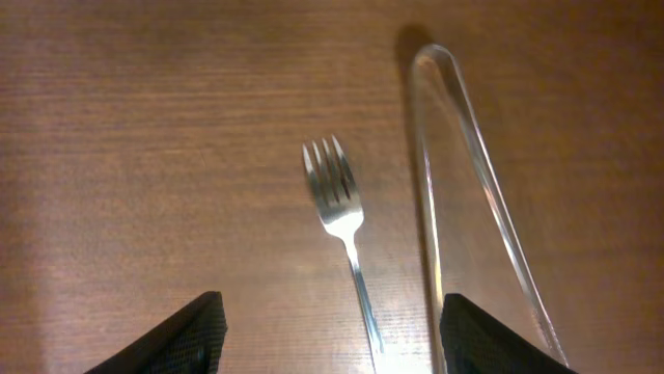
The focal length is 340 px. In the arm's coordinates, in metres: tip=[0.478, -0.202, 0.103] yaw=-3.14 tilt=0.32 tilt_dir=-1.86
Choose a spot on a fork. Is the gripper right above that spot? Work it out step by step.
Fork: at (328, 176)
Going straight down, the gripper lands at: (312, 221)
Gap right in the picture ≈ 0.010 m
Gap up in the picture ≈ 0.027 m
Picture right, in the arm's axes = (cos(yaw), sin(yaw)) = (cos(-3.14), sin(-3.14)) = (-1.000, -0.002)
Picture up, in the arm's axes = (-sin(yaw), cos(yaw)) = (0.002, -1.000)
Move = gap right * picture right + gap up * picture up = 0.010 * (-1.000, -0.002) + 0.027 * (0.002, -1.000) = (-0.010, -0.027) m
New position = tip + move = (0.478, -0.202) + (-0.010, -0.027) = (0.468, -0.229) m
Length of the move = sqrt((-0.010)^2 + (-0.027)^2) = 0.029 m
Lined up (within 0.02 m)? 0.029 >= 0.02, so no
